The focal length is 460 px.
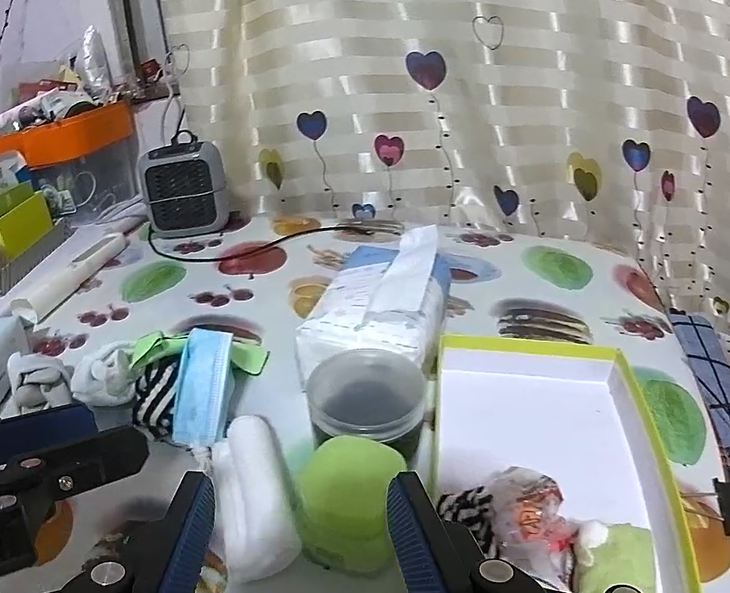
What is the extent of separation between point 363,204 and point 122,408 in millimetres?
507

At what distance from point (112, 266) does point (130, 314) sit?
16.0 cm

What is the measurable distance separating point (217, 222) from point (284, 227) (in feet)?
0.312

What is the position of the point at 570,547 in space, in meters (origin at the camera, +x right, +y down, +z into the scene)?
(0.113, 0.123, 0.195)

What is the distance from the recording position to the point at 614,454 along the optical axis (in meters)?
0.275

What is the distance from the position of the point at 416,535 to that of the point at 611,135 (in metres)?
0.683

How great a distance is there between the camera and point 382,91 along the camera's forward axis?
0.662m

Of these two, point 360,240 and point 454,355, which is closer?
point 454,355

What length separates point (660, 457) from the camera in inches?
9.29

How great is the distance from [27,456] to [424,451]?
0.228 meters

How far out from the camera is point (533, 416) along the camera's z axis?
1.015ft

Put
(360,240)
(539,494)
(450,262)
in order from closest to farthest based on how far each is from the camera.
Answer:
(539,494)
(450,262)
(360,240)

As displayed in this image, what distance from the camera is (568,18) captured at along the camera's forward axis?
1.734 feet

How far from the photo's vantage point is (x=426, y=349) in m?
0.299

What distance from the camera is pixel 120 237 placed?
60.1 cm

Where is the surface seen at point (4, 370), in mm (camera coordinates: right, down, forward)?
(-337, 58, 329)

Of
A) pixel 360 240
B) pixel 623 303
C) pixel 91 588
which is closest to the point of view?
pixel 91 588

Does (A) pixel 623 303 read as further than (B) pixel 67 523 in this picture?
Yes

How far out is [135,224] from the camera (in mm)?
764

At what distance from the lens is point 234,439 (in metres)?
0.265

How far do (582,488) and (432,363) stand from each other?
134 mm

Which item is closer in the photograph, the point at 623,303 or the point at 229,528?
the point at 229,528

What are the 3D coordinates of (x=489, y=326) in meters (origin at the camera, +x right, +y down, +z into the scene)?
(0.116, 0.025, 0.414)
